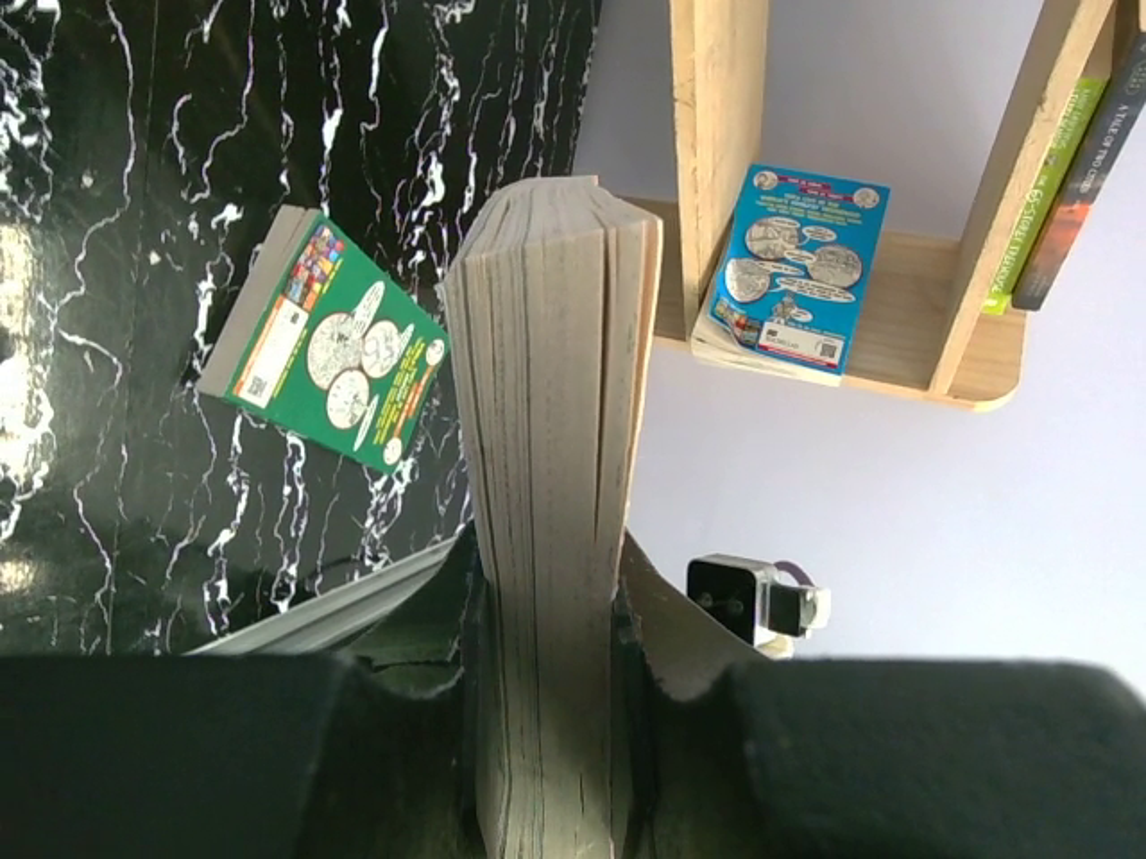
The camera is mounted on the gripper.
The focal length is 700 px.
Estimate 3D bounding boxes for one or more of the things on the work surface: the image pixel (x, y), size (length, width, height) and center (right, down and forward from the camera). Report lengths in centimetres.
- green book: [317, 342], [18.9, 12.9, 2.8], [-16.9, -5.3, 51.0] cm

